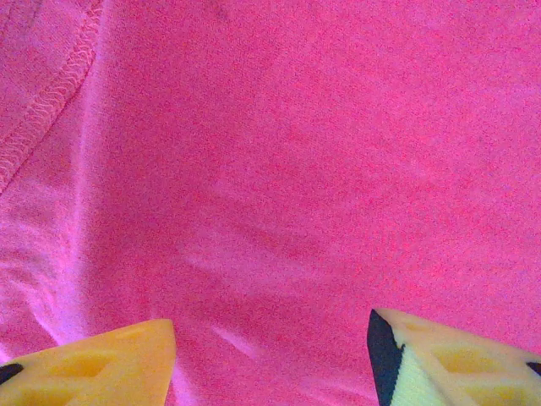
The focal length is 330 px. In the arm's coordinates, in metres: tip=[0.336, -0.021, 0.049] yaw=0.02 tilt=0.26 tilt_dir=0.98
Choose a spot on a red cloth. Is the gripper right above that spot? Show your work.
Red cloth: at (259, 172)
Going straight down, the gripper lands at: (256, 267)
Offset right in the picture ≈ 0.002 m
Offset up in the picture ≈ 0.038 m
Picture right, in the arm's axes = (cos(yaw), sin(yaw)) = (cos(0.02), sin(0.02)) = (1.000, 0.020)
Picture up, in the arm's axes = (-sin(yaw), cos(yaw)) = (-0.020, 1.000)
Move = offset right × picture right + offset up × picture up = 0.002 × (1.000, 0.020) + 0.038 × (-0.020, 1.000) = (0.001, 0.038) m
Target = tip + move = (0.336, -0.021) + (0.001, 0.038) = (0.337, 0.017) m
Distance to move = √(0.001² + 0.038²) = 0.038 m
Lined up (within 0.02 m)? 0.038 ≥ 0.02, so no
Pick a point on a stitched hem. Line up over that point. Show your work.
Stitched hem: at (19, 143)
Going straight down, the gripper lands at: (256, 267)
Offset right in the picture ≈ -0.079 m
Offset up in the picture ≈ 0.051 m
Picture right, in the arm's axes = (cos(yaw), sin(yaw)) = (cos(0.02), sin(0.02)) = (1.000, 0.020)
Picture up, in the arm's axes = (-sin(yaw), cos(yaw)) = (-0.020, 1.000)
Move = offset right × picture right + offset up × picture up = -0.079 × (1.000, 0.020) + 0.051 × (-0.020, 1.000) = (-0.080, 0.049) m
Target = tip + move = (0.336, -0.021) + (-0.080, 0.049) = (0.256, 0.028) m
Distance to move = √((-0.080)² + 0.049²) = 0.094 m
Lined up before the move (within 0.02 m)? 0.094 ≥ 0.02, so no
